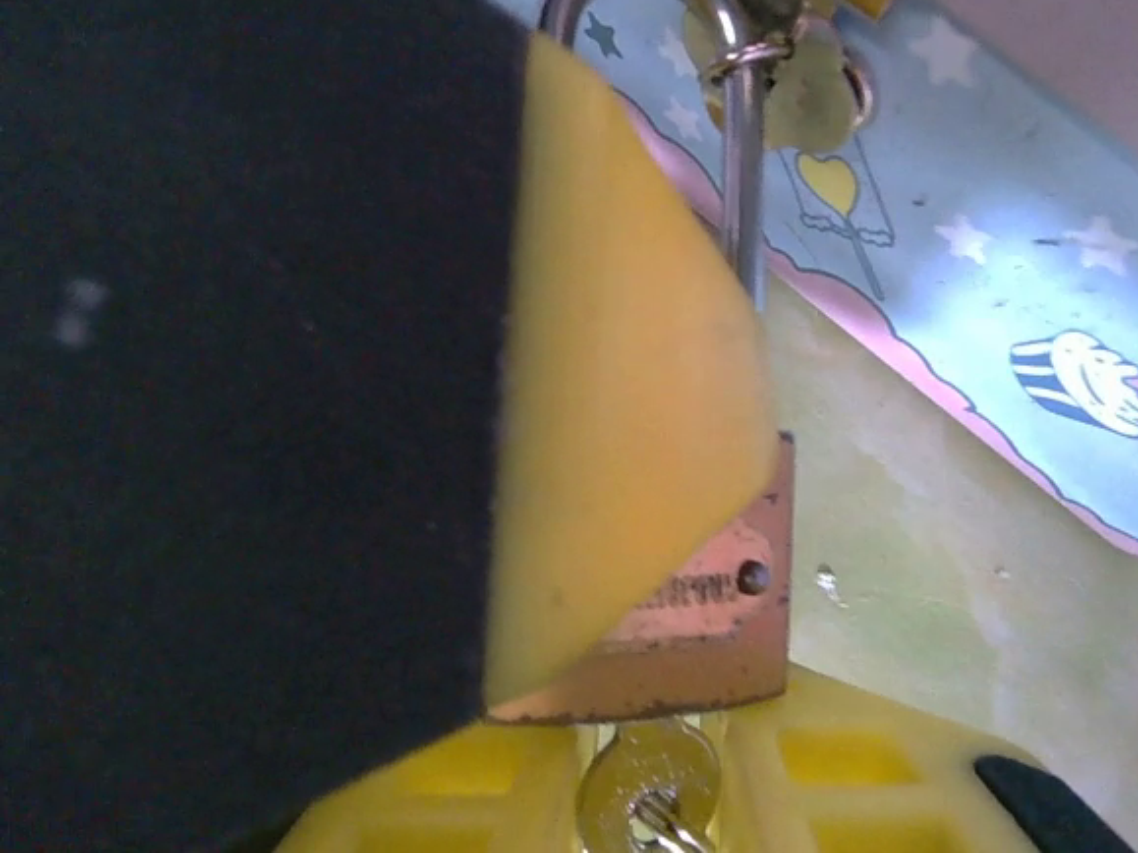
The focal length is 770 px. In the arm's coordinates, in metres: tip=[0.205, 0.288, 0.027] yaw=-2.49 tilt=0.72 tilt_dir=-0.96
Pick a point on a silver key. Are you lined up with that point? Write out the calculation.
Silver key: pixel (659, 800)
Where the gripper would land, going straight down: (648, 682)
Offset right in the picture ≈ 0.001 m
Offset up in the picture ≈ -0.009 m
Picture right, in the arm's axes = (cos(yaw), sin(yaw)) = (cos(-2.49), sin(-2.49)) = (-0.795, -0.606)
Picture up, in the arm's axes = (-sin(yaw), cos(yaw)) = (0.606, -0.795)
Move = offset right * picture right + offset up * picture up = 0.001 * (-0.795, -0.606) + (-0.009) * (0.606, -0.795) = (-0.006, 0.007) m
Target = tip + move = (0.205, 0.288) + (-0.006, 0.007) = (0.199, 0.295) m
Distance to move = sqrt((-0.006)^2 + 0.007^2) = 0.009 m
Lined up (within 0.02 m)? 0.009 < 0.02, so yes
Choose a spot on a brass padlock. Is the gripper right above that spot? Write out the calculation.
Brass padlock: pixel (692, 602)
Where the gripper would land, going straight down: (648, 682)
Offset right in the picture ≈ 0.003 m
Offset up in the picture ≈ 0.009 m
Picture right, in the arm's axes = (cos(yaw), sin(yaw)) = (cos(-2.49), sin(-2.49)) = (-0.795, -0.606)
Picture up, in the arm's axes = (-sin(yaw), cos(yaw)) = (0.606, -0.795)
Move = offset right * picture right + offset up * picture up = 0.003 * (-0.795, -0.606) + 0.009 * (0.606, -0.795) = (0.003, -0.009) m
Target = tip + move = (0.205, 0.288) + (0.003, -0.009) = (0.208, 0.279) m
Distance to move = sqrt(0.003^2 + (-0.009)^2) = 0.009 m
Lined up (within 0.02 m)? 0.009 < 0.02, so yes
